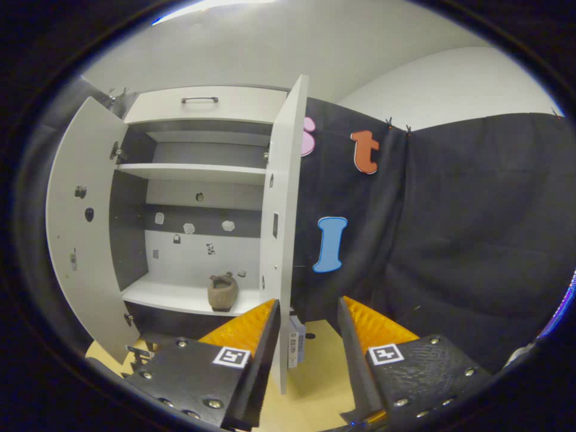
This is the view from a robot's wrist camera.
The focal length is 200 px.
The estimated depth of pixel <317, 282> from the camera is 0.90 metres.
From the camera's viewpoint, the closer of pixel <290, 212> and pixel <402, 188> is pixel <290, 212>.
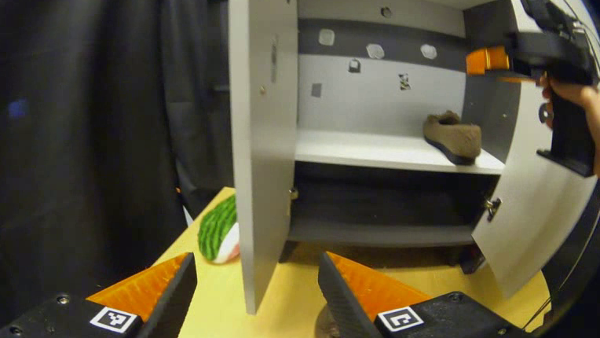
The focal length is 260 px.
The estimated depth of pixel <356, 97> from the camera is 0.60 metres.
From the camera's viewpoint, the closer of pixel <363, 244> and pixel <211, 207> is pixel <363, 244>.
